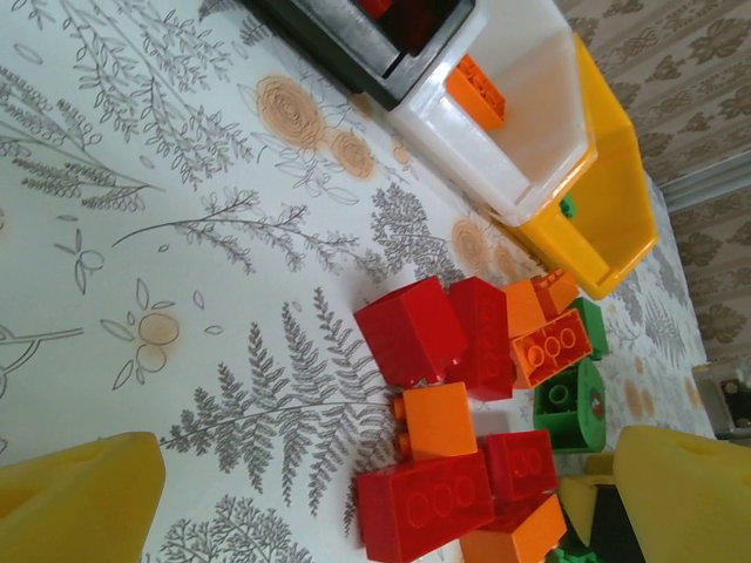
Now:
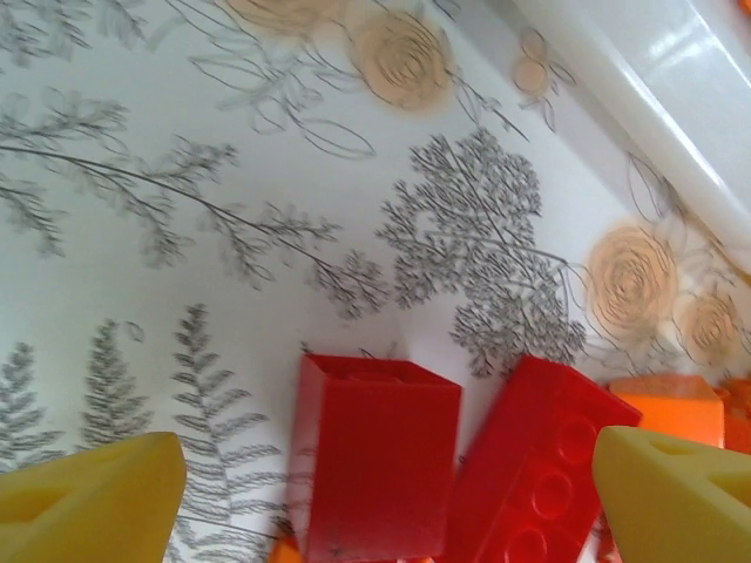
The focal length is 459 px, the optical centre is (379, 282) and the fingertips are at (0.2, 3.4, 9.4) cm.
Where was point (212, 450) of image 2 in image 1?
[348, 363]
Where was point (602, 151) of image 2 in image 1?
[438, 186]
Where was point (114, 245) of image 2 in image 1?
[274, 263]
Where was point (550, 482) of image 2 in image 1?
[488, 331]
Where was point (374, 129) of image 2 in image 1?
[355, 189]
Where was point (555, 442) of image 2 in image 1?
[483, 313]
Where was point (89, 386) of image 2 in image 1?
[288, 340]
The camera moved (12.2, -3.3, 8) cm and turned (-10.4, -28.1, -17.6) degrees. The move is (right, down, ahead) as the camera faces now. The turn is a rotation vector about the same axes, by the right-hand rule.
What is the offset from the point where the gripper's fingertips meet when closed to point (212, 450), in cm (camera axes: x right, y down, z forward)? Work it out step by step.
Match in image 1: (348, 363)
Lens distortion: small
Without the rotation = (348, 363) rotated by (10.4, 28.1, 17.6) degrees = (569, 304)
Parallax in x = 569 − 212 = 357 px
Pixels from centre = 569 − 379 = 190 px
Depth = (focal length × move right − pixels from centre × move ahead) / parallax = (459 × 12.2 − 190 × 8) / 357 = (5599.8 − 1520) / 357 = 4079.8 / 357 = 11.4 cm
Right of the camera = (x − centre x) × depth / focal length = (212 − 379) × 11.4 / 459 = -4.1 cm
Down from the camera = (y − centre y) × depth / focal length = (450 − 282) × 11.4 / 459 = 4.2 cm
From the fingertips = (right, down, depth) − fingertips = (-4.1, 4.2, 11.4) − (0.2, 3.4, 9.4) = (-4.3, 0.8, 2.0) cm
Between the fingers? maybe
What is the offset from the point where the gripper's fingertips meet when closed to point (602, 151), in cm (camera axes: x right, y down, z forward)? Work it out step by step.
Match in image 1: (438, 186)
Lens distortion: small
Without the rotation = (438, 186) rotated by (10.4, 28.1, 17.6) degrees = (769, 130)
Parallax in x = 769 − 602 = 167 px
Pixels from centre = 769 − 379 = 390 px
Depth = (focal length × move right − pixels from centre × move ahead) / parallax = (459 × 12.2 − 390 × 8) / 167 = (5599.8 − 3120) / 167 = 2479.8 / 167 = 14.8 cm
Right of the camera = (x − centre x) × depth / focal length = (602 − 379) × 14.8 / 459 = 7.2 cm
Down from the camera = (y − centre y) × depth / focal length = (151 − 282) × 14.8 / 459 = -4.2 cm
From the fingertips = (right, down, depth) − fingertips = (7.2, -4.2, 14.8) − (0.2, 3.4, 9.4) = (7.0, -7.6, 5.4) cm
Between the fingers? no
